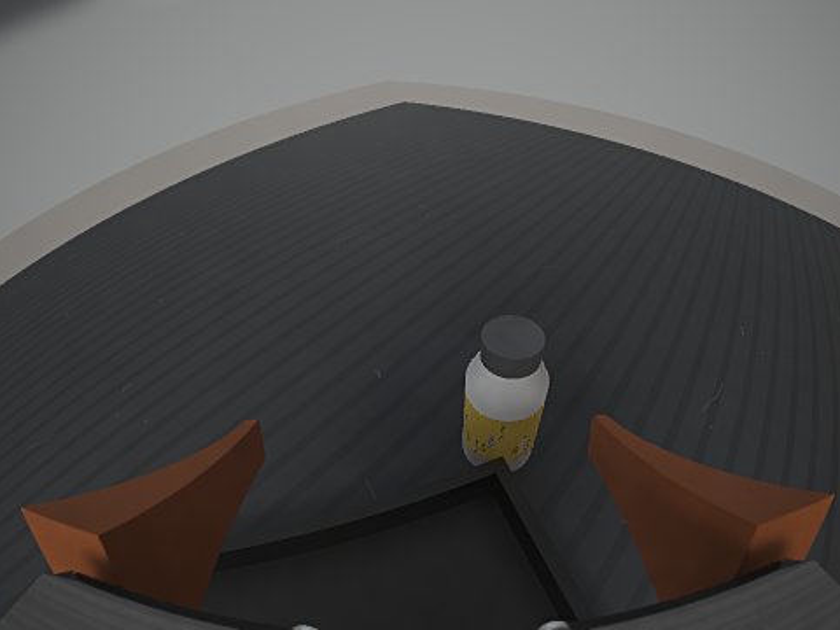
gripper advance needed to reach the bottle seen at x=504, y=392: 61 millimeters
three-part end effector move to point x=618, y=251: Right: 208 millimeters / up: 48 millimeters / forward: 302 millimeters
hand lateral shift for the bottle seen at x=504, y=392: Right: 37 millimeters
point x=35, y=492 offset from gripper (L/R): Left: 300 millimeters
